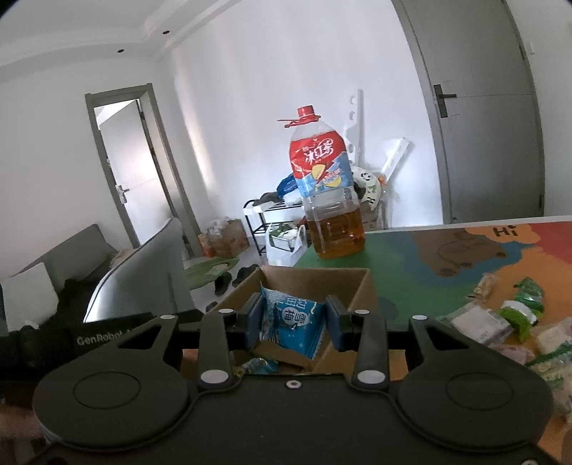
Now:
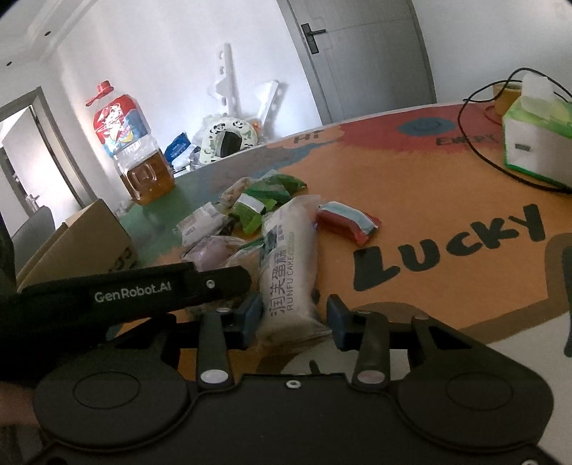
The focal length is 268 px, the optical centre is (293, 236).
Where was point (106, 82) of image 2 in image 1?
[309, 108]
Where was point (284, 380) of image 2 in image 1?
on the gripper
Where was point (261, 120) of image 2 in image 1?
[385, 175]
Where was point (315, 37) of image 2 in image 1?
[446, 100]
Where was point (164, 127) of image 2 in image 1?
[280, 159]
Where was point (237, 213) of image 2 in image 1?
[516, 318]
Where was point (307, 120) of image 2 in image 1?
[427, 186]
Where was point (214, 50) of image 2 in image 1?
[345, 93]
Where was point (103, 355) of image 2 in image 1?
on the gripper
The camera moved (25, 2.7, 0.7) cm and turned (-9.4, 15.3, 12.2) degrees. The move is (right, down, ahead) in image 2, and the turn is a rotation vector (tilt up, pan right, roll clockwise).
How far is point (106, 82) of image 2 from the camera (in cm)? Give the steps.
In image 1: (309, 108)
Lens distortion: too large to triangulate
Estimated depth ~ 38.3 cm
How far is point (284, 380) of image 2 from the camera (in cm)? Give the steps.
In image 1: it moves with the camera, so can't triangulate
Estimated depth ~ 5.7 cm
